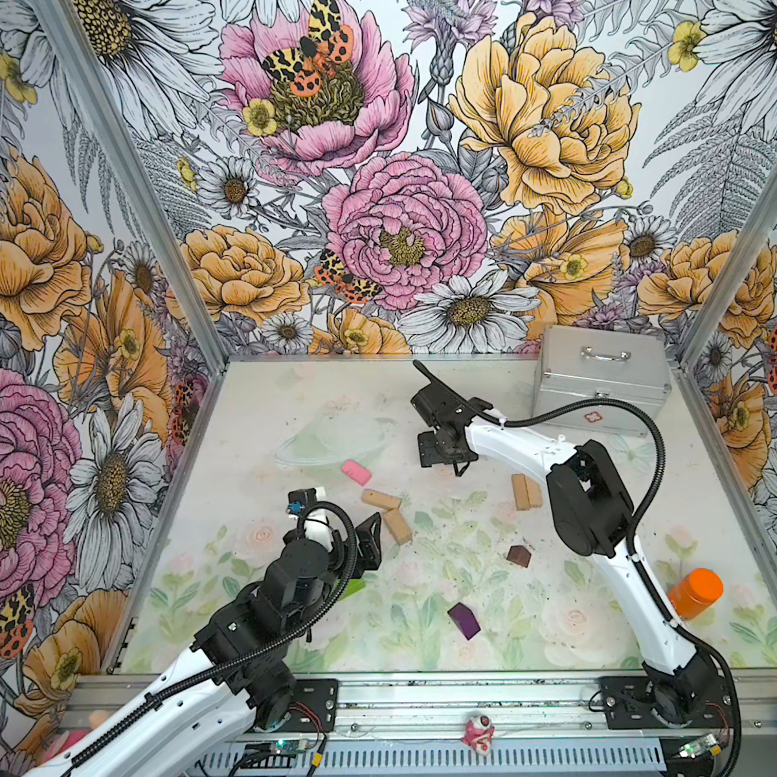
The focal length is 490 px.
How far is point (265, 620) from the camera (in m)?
0.596
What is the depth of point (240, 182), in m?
0.941
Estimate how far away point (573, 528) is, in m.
0.628
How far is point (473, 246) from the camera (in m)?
1.041
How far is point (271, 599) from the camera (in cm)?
57.4
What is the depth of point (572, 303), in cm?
115.3
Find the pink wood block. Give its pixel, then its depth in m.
(360, 474), 1.014 m
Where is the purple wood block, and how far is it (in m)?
(463, 618), 0.830 m
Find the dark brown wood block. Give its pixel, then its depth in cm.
(518, 554), 89.8 cm
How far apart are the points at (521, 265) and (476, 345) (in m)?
0.251
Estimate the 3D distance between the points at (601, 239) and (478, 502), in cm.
60.2
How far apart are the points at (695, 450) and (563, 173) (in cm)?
64.8
